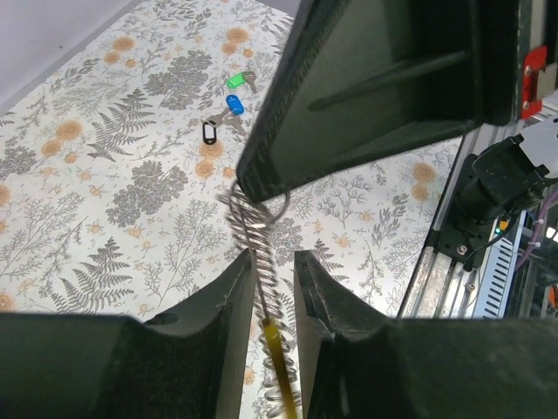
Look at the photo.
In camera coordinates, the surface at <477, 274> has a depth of 498 mm.
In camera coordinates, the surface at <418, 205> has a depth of 541 mm.
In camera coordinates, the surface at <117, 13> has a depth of 686 mm.
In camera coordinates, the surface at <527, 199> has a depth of 415 mm.
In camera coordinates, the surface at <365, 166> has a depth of 566 mm.
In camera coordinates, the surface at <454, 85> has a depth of 106 mm.
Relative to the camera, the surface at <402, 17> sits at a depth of 101 mm.
